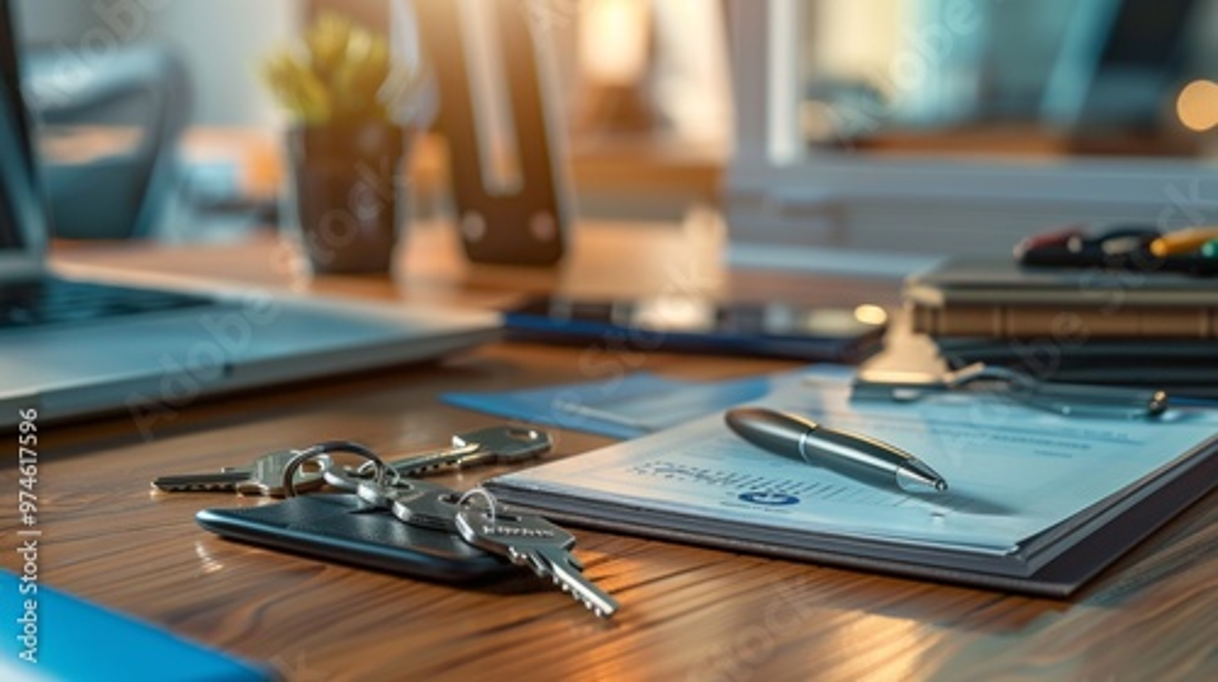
Question: If I drew a straight line from the key fob tag located at column 356, row 539 to the smartphone located at column 705, row 327, how long would it be, in centimeters? Number only.
Answer: 41.1

Question: Is the separation between the metal key located at column 247, row 478 and the camera under 110 cm?
Answer: Yes

Question: In the actual world, the metal key located at column 247, row 478 is how far from the set of keys located at column 422, row 500, in centimeters? Number only.
Answer: 8.9

Question: Guess how far the set of keys located at column 422, row 500 is from the lens. Give it in centimeters. Number only.
Answer: 70.5

Question: How far do you reckon the spot at pixel column 1209, row 558 is from the spot at pixel column 573, row 493, in centimeters? Number only.
Answer: 18.8

Question: Depth estimate for the key fob tag, please. Give it in centimeters. Number only.
Answer: 68.9

Question: I'm trying to figure out if the smartphone located at column 705, row 327 or the spot at pixel column 1209, row 558 is closer to the camera. Which?
Answer: spot at pixel column 1209, row 558

